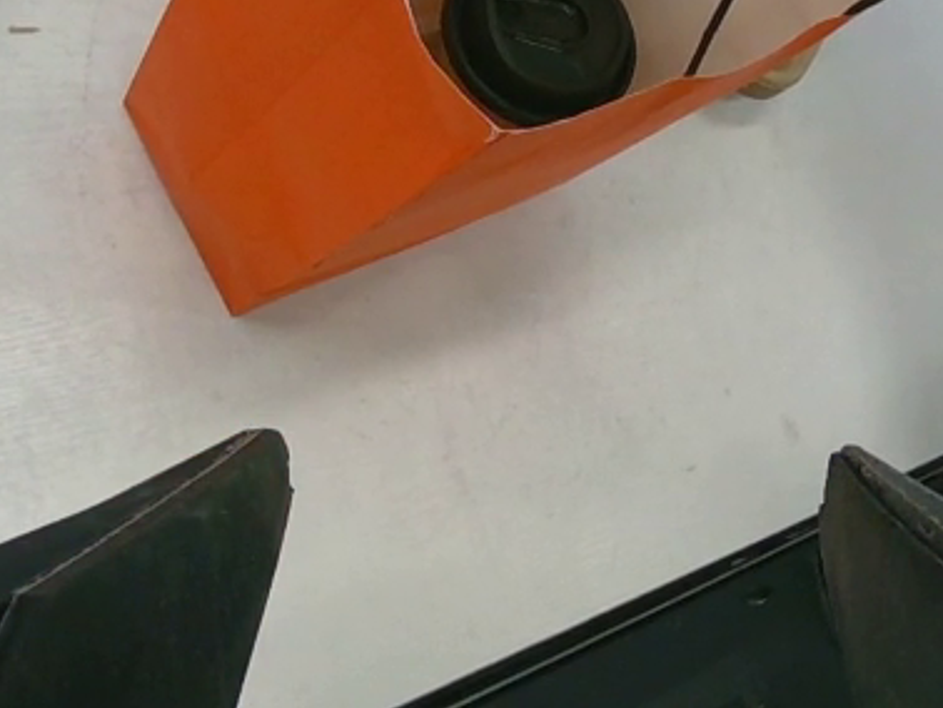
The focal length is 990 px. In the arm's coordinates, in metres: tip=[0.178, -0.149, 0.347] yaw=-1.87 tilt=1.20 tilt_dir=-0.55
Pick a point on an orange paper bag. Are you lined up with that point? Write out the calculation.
Orange paper bag: pixel (315, 145)
Where the gripper would land if lowered vertically: (159, 535)
Offset right in the picture ≈ 0.006 m
Offset up in the picture ≈ 0.119 m
Picture right, in the arm's axes = (cos(yaw), sin(yaw)) = (cos(-1.87), sin(-1.87)) = (-0.295, -0.956)
Picture up, in the arm's axes = (-sin(yaw), cos(yaw)) = (0.956, -0.295)
Move = offset right * picture right + offset up * picture up = 0.006 * (-0.295, -0.956) + 0.119 * (0.956, -0.295) = (0.112, -0.041) m
Goal = tip + move = (0.178, -0.149) + (0.112, -0.041) = (0.290, -0.190) m
Length of the move = sqrt(0.112^2 + (-0.041)^2) = 0.119 m
Lined up (within 0.02 m)? 0.119 >= 0.02, so no
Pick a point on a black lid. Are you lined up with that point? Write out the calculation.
Black lid: pixel (542, 48)
Where the gripper would land if lowered vertically: (159, 535)
Offset right in the picture ≈ 0.108 m
Offset up in the picture ≈ 0.203 m
Picture right, in the arm's axes = (cos(yaw), sin(yaw)) = (cos(-1.87), sin(-1.87)) = (-0.295, -0.956)
Picture up, in the arm's axes = (-sin(yaw), cos(yaw)) = (0.956, -0.295)
Move = offset right * picture right + offset up * picture up = 0.108 * (-0.295, -0.956) + 0.203 * (0.956, -0.295) = (0.162, -0.163) m
Goal = tip + move = (0.178, -0.149) + (0.162, -0.163) = (0.340, -0.312) m
Length of the move = sqrt(0.162^2 + (-0.163)^2) = 0.230 m
Lined up (within 0.02 m)? 0.230 >= 0.02, so no
